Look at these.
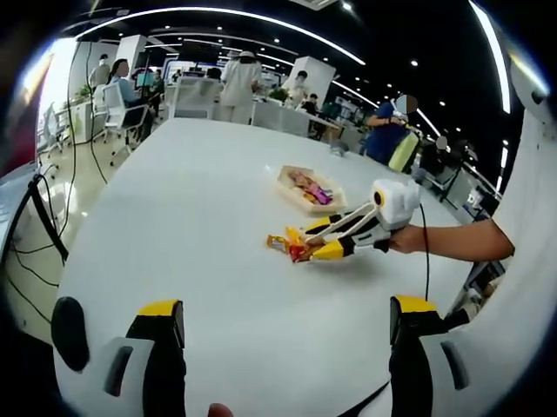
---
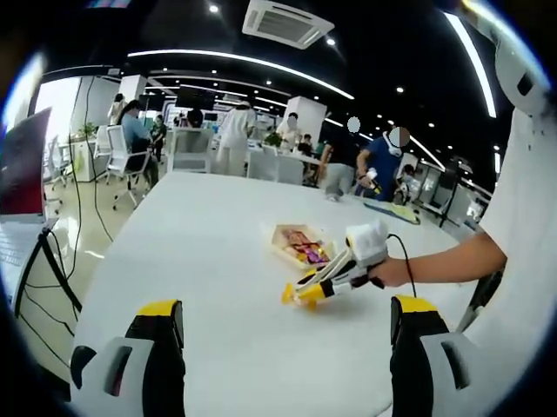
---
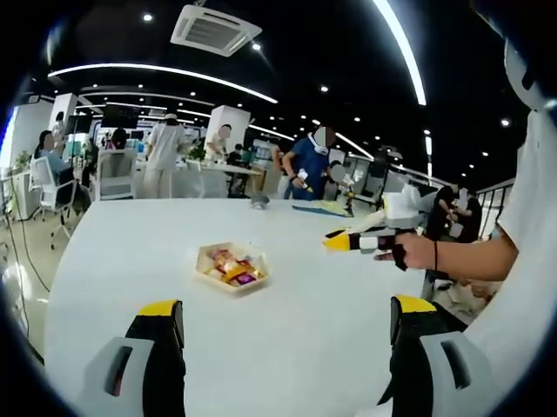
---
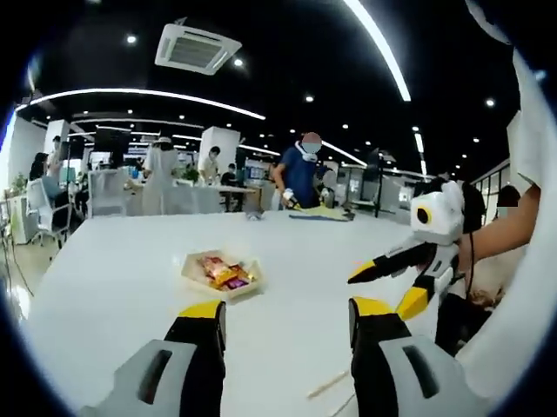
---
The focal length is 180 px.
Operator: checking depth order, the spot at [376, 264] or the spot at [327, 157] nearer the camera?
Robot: The spot at [376, 264]
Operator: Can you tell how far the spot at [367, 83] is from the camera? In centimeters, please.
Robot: 235.1 centimetres
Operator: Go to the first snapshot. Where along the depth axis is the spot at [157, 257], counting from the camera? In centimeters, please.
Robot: 22.3 centimetres
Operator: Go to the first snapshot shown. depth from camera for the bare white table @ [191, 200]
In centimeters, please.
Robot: 34.3 centimetres
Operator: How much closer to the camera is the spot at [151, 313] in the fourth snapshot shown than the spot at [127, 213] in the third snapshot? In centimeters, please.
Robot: 36.7 centimetres
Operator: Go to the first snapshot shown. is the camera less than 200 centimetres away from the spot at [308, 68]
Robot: No
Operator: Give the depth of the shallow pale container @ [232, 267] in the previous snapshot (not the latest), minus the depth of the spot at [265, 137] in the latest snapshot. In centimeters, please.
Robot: -524.1 centimetres
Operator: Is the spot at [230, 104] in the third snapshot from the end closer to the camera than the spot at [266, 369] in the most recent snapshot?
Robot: No
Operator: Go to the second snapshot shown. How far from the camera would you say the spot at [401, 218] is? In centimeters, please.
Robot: 123.3 centimetres
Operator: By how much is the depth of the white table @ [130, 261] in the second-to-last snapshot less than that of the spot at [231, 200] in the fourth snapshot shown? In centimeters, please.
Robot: 396.8 centimetres
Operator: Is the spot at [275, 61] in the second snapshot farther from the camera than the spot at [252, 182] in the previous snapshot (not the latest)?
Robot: No
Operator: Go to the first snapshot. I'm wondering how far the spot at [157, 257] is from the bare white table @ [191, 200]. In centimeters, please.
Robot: 15.2 centimetres
